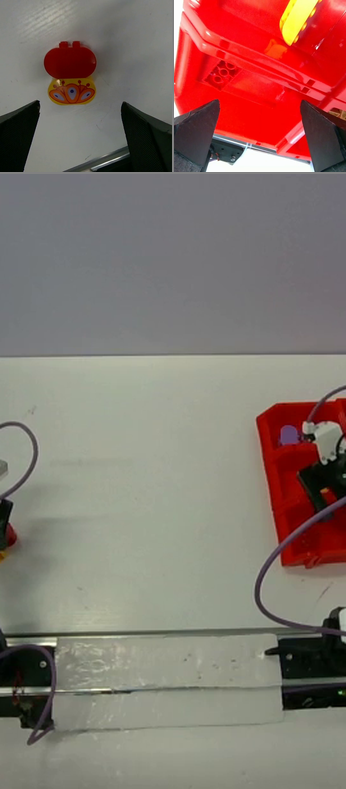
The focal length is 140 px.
The red brick at [220, 73] vs point [238, 42]: how much deeper into the scene is the first?
Answer:
78 millimetres
Point [260, 127] vs point [191, 59]: how much deeper into the scene is the first?
Answer:
47 millimetres
Point [246, 160] vs point [174, 35]: how much deeper into the scene is the first?
Answer:
177 millimetres
Please report the distance between the lens and point [218, 22].
Answer:
131 millimetres
Report the depth value at point [252, 112].
Answer:
231 millimetres
If you measured straight from point [252, 112] to the red brick at [220, 73] with a ruler, what would you get?
Answer:
82 millimetres
